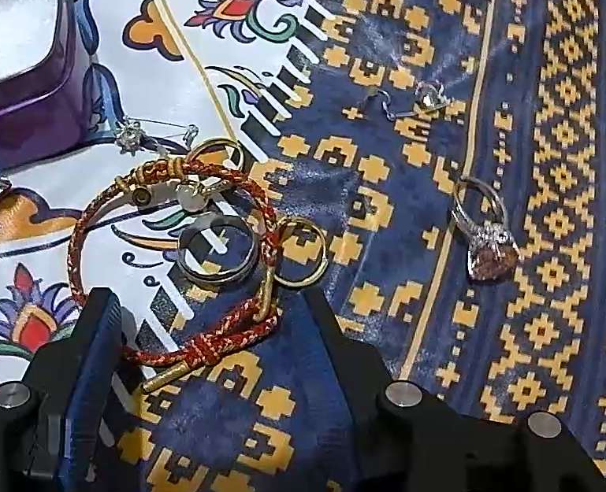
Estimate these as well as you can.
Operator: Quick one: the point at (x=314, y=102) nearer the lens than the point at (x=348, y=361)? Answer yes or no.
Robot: no
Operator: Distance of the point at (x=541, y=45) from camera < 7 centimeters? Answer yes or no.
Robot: no
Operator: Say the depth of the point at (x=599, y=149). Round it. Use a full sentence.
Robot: From where the picture was taken, the point at (x=599, y=149) is about 15 centimeters away.
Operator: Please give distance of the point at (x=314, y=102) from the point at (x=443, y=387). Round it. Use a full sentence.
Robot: The point at (x=443, y=387) lies at a distance from the point at (x=314, y=102) of about 10 centimeters.
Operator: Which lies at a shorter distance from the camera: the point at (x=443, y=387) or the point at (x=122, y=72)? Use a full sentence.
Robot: Looking at the point at (x=443, y=387) and the point at (x=122, y=72), what sits nearer the lens is the point at (x=443, y=387).
